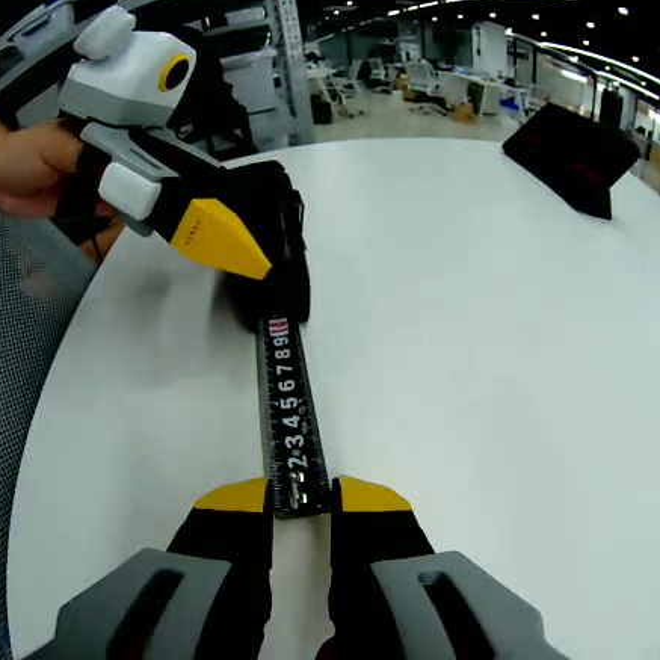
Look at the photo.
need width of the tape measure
2.2 cm.

